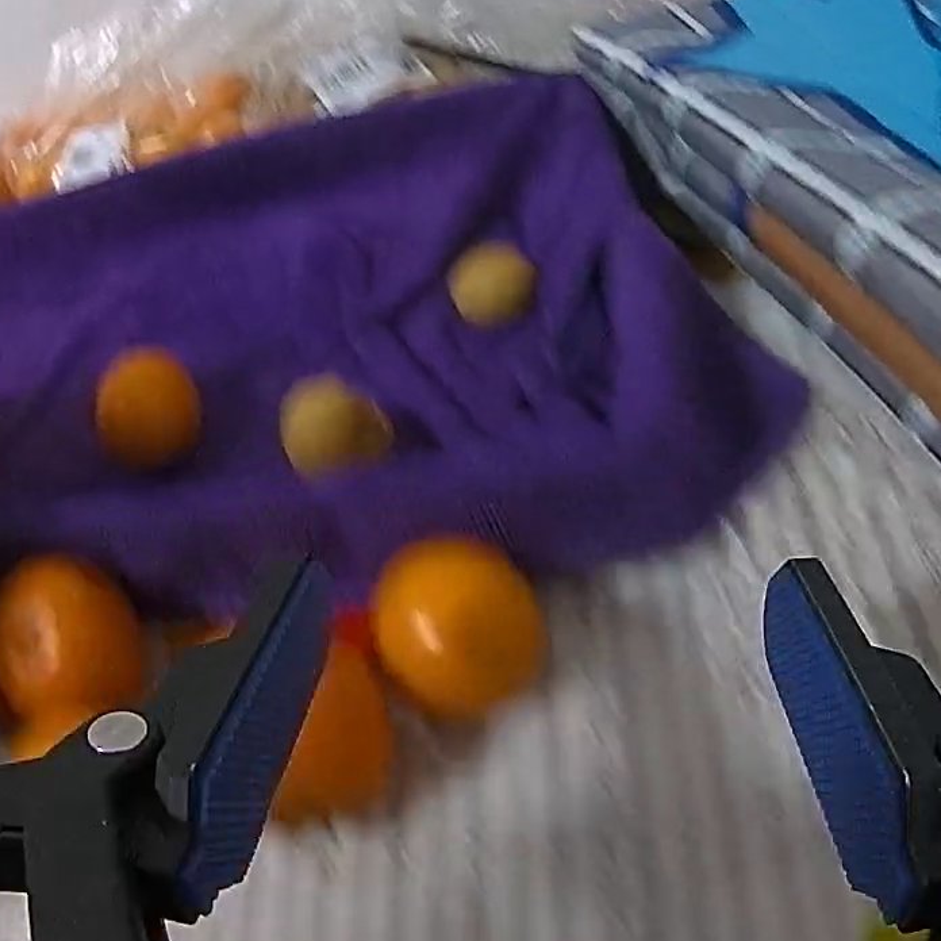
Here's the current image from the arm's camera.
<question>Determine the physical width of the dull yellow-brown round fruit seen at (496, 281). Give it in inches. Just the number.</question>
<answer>1.0</answer>
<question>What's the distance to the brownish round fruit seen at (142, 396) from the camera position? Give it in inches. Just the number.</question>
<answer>8.5</answer>
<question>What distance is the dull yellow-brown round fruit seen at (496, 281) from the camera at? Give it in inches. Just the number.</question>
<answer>9.5</answer>
